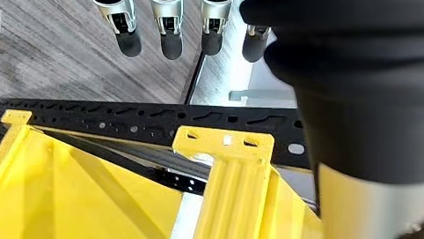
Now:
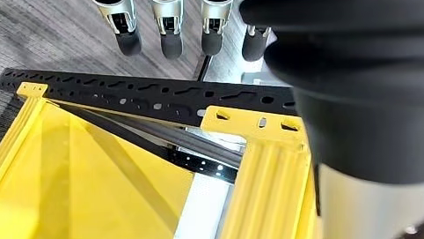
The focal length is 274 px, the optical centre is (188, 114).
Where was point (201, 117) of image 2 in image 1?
[172, 138]
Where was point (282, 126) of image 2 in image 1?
[244, 143]
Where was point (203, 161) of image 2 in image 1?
[192, 181]
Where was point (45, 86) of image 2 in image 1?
[29, 114]
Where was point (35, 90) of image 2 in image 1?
[19, 118]
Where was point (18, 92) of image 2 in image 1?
[3, 120]
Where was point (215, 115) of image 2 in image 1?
[185, 135]
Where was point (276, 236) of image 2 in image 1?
out of view
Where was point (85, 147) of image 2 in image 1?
[70, 172]
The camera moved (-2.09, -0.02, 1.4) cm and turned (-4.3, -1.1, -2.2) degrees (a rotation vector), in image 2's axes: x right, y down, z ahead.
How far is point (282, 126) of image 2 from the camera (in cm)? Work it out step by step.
Same point in image 1: (244, 143)
Lens distortion: small
With the camera's turn undone = (244, 143) rotated by (4.3, 1.1, 2.2) degrees = (248, 125)
Disparity in x = 248 − 282 = -34 px
Pixels from centre = 248 − 188 = 60 px
Depth = (focal length × move right − pixels from centre × move ahead) / disparity = (274 × (-2.09) − 60 × 1.4) / (-34) = (-572.66 − 84) / (-34) = -656.66 / (-34) = 19.3 cm
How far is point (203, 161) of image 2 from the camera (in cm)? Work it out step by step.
Same point in image 1: (192, 181)
Lens distortion: small
With the camera's turn undone = (192, 181) rotated by (4.3, 1.1, 2.2) degrees = (195, 160)
Disparity in x = 195 − 203 = -8 px, too small to triangulate
Estimated depth ≈ 67.1 cm
